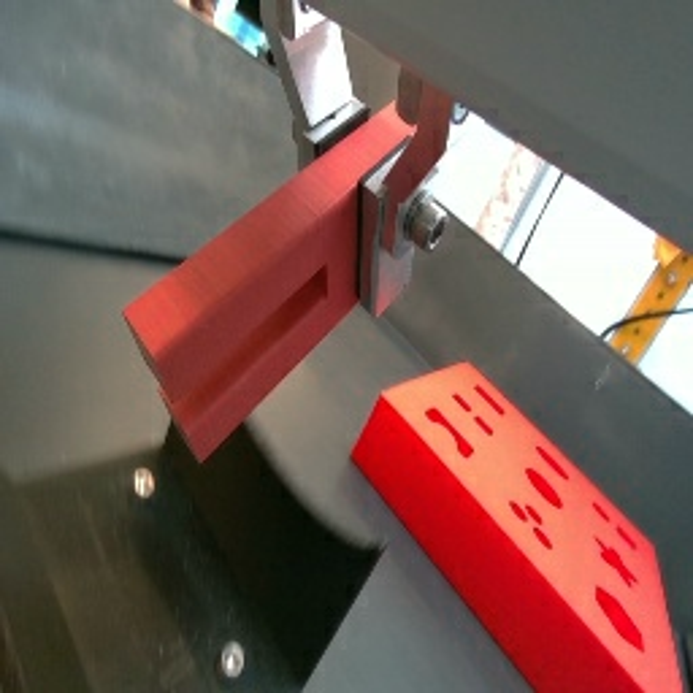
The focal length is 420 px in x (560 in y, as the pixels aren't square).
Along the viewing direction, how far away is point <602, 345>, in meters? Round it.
Maybe 0.50 meters.
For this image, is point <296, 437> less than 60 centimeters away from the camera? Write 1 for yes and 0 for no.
1
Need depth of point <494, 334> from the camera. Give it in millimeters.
I'd estimate 553 millimeters.
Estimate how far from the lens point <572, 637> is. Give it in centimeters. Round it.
25 centimeters, roughly.
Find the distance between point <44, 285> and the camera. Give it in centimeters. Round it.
Around 28 centimeters.
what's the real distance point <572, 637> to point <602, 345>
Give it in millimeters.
roughly 331 millimeters
